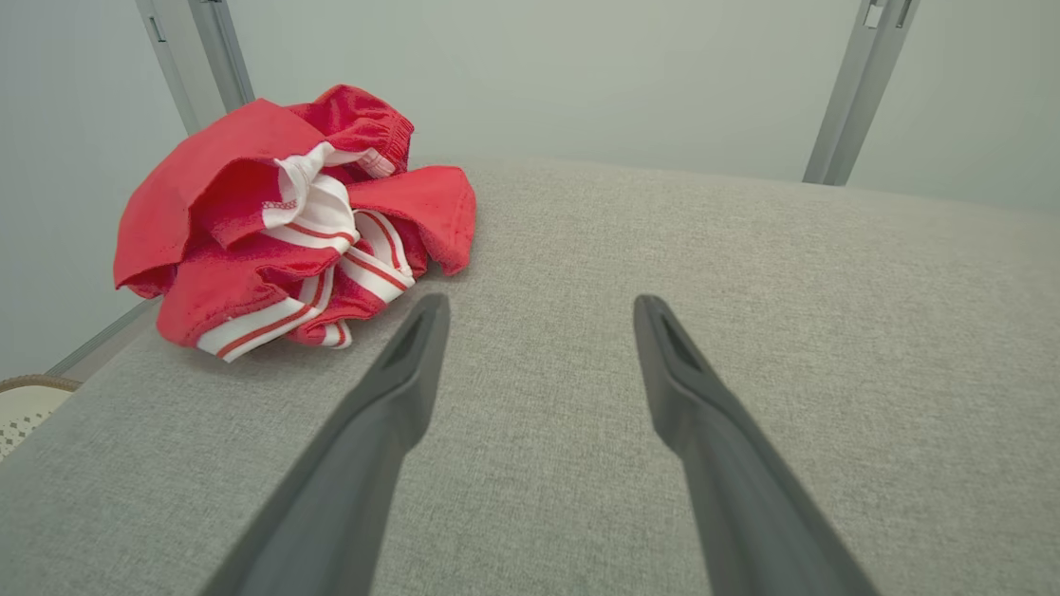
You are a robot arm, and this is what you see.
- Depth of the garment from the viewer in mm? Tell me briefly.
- Close to 234 mm.
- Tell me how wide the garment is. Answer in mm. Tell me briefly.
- roughly 194 mm
